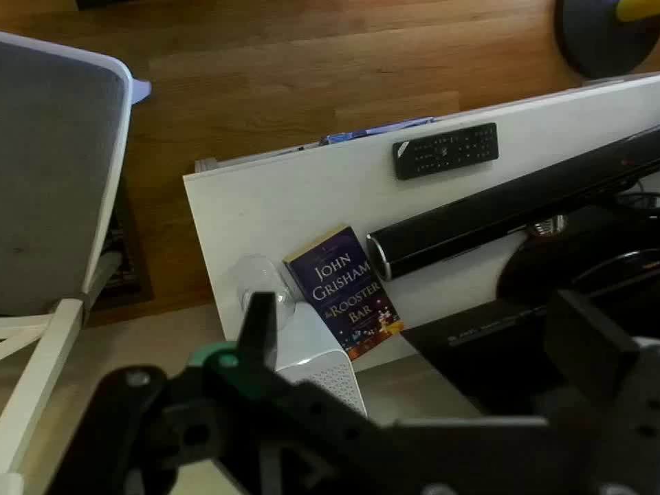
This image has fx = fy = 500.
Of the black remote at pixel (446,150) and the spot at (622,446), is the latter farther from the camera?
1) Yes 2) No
2
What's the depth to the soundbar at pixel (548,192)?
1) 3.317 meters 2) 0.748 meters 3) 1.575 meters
2
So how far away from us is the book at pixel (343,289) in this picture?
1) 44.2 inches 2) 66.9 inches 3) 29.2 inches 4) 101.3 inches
3
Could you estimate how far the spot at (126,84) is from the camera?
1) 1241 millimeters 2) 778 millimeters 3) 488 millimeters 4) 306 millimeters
2
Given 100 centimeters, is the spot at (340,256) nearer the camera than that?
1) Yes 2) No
1
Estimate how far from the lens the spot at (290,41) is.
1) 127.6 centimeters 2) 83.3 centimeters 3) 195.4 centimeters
1
